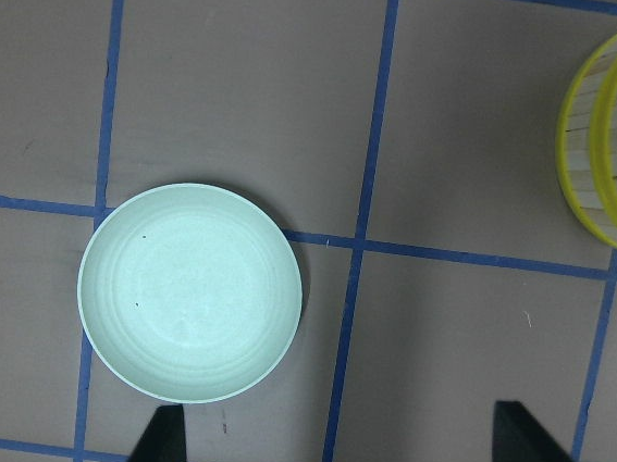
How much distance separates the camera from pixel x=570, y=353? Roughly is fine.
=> ~19 in.
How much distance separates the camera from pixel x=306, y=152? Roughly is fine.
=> ~18 in.
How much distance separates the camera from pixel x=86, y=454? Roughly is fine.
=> ~19 in.
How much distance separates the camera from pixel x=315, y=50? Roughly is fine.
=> ~18 in.
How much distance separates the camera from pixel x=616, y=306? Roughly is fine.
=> ~19 in.
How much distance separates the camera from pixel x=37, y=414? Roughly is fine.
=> ~19 in.
